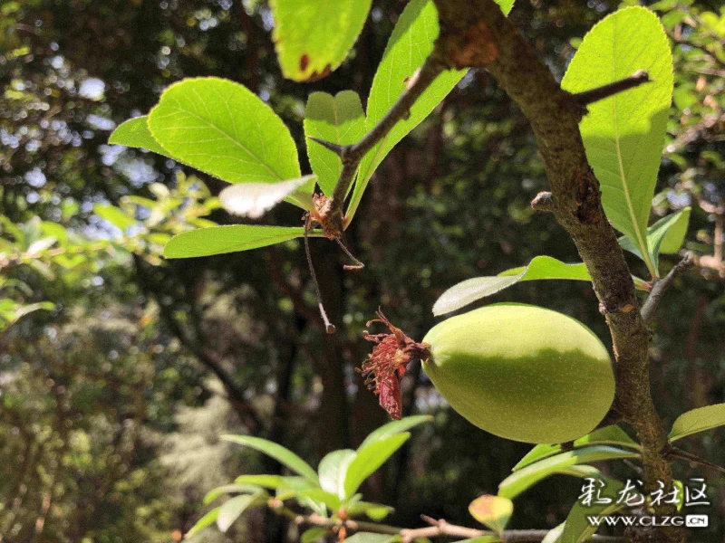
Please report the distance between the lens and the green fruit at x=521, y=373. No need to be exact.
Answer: 19 centimeters.
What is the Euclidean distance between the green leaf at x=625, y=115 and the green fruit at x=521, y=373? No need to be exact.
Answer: 7 centimeters.
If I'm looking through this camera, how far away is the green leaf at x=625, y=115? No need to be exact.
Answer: 19 centimeters.
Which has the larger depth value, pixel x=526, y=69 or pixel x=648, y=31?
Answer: Pixel x=648, y=31.
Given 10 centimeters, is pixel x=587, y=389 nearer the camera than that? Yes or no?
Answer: No.
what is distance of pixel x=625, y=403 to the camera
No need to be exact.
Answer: 19 centimeters.
